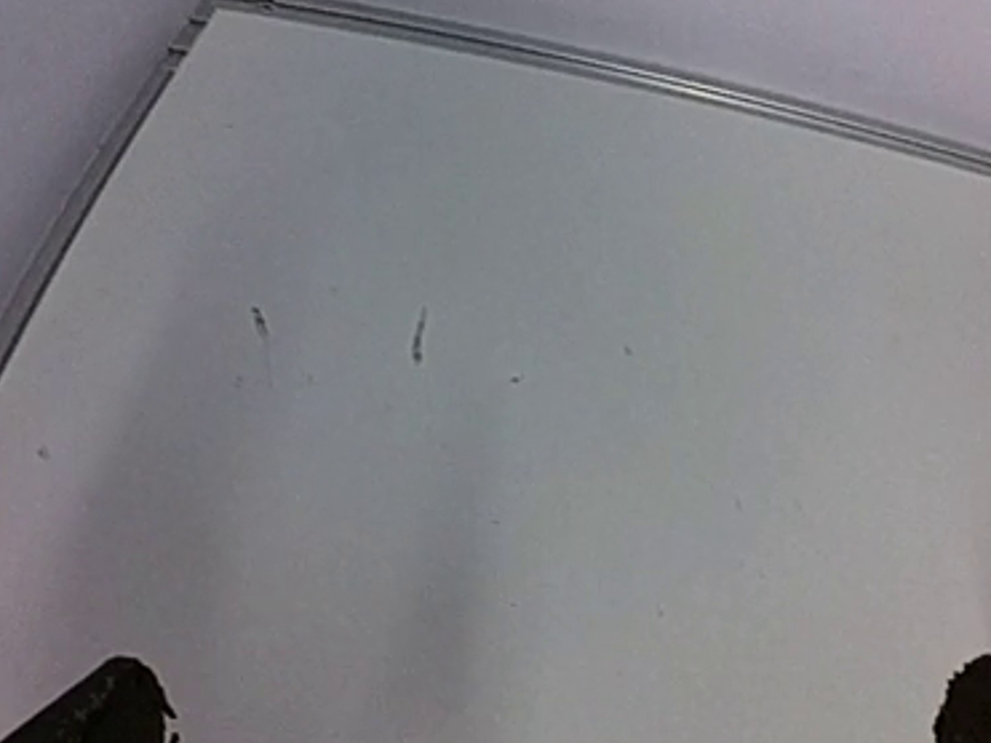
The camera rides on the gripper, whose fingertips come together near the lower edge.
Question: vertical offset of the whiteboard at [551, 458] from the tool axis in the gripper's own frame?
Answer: down: 12.1 centimeters

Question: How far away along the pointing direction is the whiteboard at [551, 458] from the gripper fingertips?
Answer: 20.1 centimeters

